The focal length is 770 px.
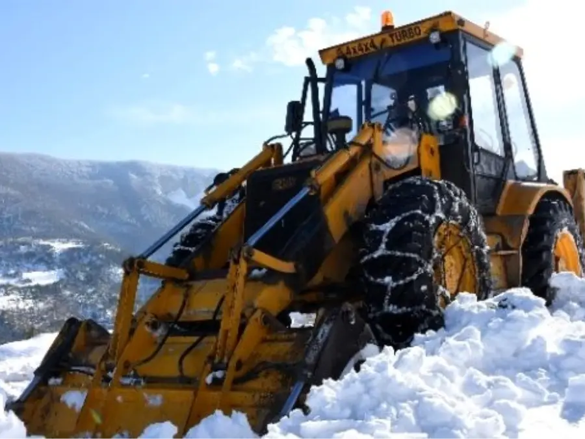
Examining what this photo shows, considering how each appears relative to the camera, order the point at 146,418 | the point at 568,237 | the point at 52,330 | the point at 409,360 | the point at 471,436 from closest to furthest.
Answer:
the point at 471,436
the point at 409,360
the point at 146,418
the point at 568,237
the point at 52,330

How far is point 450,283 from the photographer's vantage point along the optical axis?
5.21 meters

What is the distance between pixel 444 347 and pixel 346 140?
2827mm

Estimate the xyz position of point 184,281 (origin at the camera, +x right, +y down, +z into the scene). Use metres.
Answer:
(-0.74, 0.42, 5.25)

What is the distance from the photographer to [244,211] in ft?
20.3

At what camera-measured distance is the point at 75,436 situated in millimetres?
4516

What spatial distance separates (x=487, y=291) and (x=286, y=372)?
195 cm

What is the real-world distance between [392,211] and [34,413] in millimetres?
2617

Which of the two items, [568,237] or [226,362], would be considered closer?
[226,362]

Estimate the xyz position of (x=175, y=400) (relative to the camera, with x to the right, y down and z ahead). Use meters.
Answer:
(-0.65, 1.01, 4.32)

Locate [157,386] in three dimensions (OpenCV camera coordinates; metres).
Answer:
(-0.78, 0.97, 4.45)

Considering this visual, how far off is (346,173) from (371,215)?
0.47 metres

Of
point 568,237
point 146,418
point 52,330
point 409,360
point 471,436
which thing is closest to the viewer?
point 471,436

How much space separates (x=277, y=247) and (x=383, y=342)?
1.12m

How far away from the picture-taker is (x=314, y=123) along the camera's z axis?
22.5 feet

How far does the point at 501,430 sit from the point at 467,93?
13.1ft

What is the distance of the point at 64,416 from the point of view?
4.75m

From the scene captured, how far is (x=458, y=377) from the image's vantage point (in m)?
3.64

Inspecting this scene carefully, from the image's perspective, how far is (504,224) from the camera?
6591 mm

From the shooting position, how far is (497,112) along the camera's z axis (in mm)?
7082

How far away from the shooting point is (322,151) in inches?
269

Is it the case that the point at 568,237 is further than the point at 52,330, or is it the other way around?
the point at 52,330

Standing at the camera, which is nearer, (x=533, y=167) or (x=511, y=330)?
(x=511, y=330)
